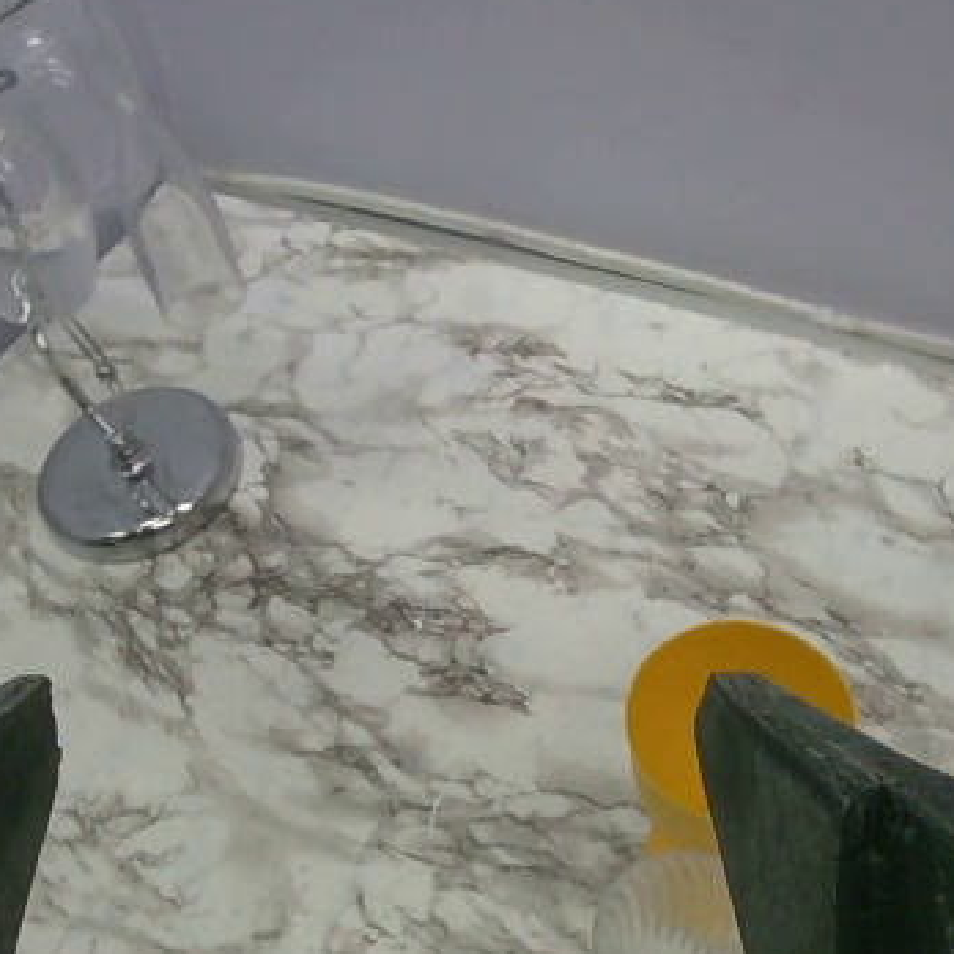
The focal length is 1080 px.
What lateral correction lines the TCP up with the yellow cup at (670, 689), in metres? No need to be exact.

0.10 metres to the right

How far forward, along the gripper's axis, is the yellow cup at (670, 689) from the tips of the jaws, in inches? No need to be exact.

6 inches

